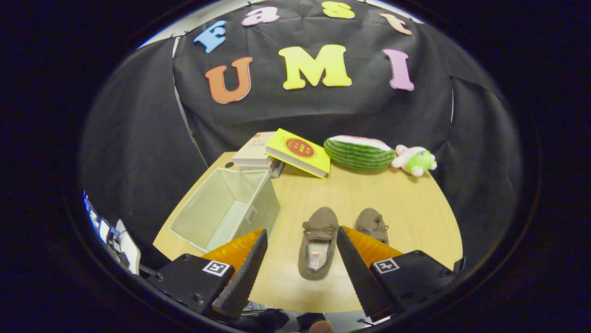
Q: Figure out the length of the yellow book.
(1) 51.0 centimetres (2) 26.5 centimetres
A: (2)
